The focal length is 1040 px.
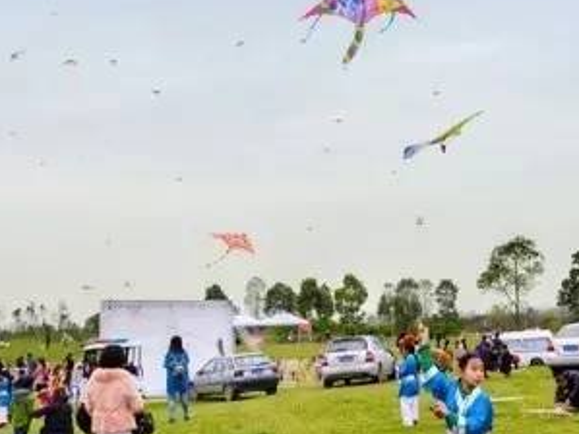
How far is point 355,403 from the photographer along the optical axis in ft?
87.6

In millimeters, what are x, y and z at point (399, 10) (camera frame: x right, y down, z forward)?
(1986, -3707, 18547)

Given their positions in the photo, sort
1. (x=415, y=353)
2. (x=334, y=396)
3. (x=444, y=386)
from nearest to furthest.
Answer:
(x=444, y=386) < (x=415, y=353) < (x=334, y=396)

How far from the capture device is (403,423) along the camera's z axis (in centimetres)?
2096

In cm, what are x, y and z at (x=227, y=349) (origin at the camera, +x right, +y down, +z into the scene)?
(-208, 448, 3578)

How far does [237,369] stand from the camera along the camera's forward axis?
33.3 m

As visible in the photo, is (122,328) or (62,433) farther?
(122,328)

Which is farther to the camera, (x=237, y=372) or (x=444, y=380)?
(x=237, y=372)

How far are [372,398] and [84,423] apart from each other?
55.3 ft

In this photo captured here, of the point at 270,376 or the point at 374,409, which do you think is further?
the point at 270,376

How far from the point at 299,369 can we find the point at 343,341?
12.9m

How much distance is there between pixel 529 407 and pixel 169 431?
7.88 metres

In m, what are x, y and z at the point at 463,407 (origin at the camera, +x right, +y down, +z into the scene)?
(1.48, 1.62, 8.89)

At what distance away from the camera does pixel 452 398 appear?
30.4 feet

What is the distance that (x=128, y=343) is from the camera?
33.8 metres

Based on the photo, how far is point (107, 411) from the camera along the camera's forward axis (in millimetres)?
11670

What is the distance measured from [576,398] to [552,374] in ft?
40.1

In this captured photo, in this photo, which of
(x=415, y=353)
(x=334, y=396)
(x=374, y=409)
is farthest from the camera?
(x=334, y=396)

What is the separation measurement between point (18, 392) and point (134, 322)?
13.3 m

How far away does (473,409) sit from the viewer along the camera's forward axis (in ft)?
29.0

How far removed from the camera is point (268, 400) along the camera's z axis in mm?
30898

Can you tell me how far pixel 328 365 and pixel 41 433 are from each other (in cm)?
1709

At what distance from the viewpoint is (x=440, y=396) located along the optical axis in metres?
10.0
